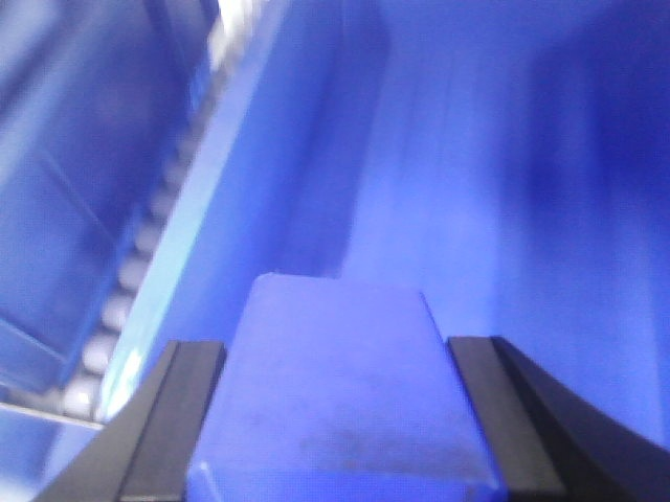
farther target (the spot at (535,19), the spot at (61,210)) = the spot at (535,19)
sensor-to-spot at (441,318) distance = 416 millimeters
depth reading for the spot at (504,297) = 424 millimeters
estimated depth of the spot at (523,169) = 485 millimeters
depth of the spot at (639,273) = 430 millimeters
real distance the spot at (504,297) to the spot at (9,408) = 383 millimeters
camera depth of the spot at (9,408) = 375 millimeters
